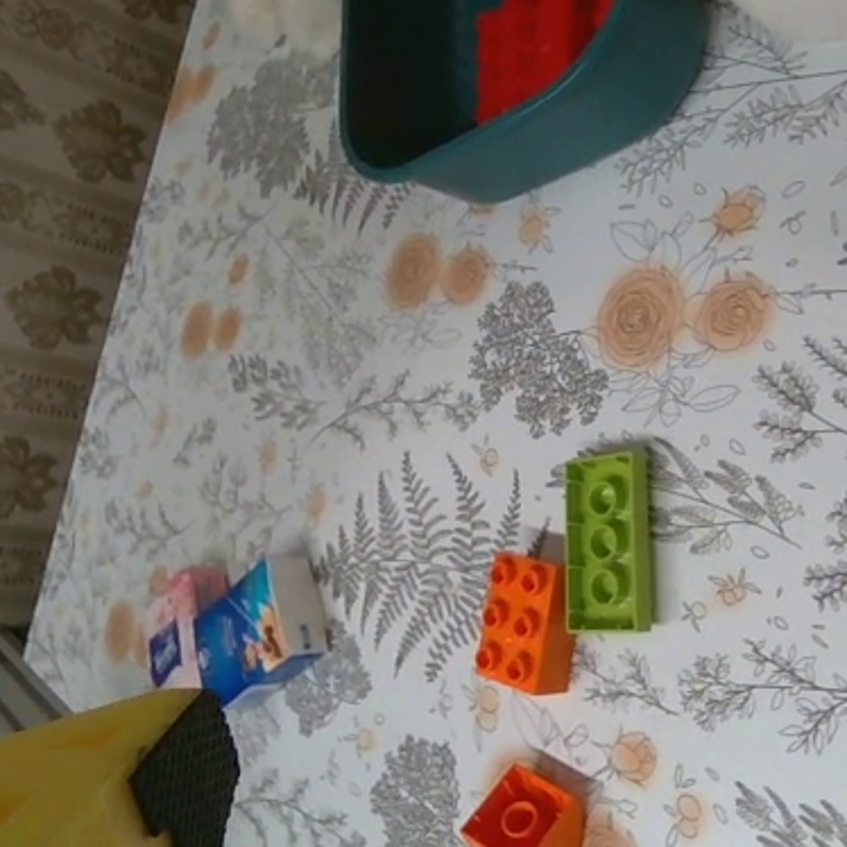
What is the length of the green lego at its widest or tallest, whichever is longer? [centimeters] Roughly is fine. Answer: 6cm
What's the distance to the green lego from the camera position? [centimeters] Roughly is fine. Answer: 33cm
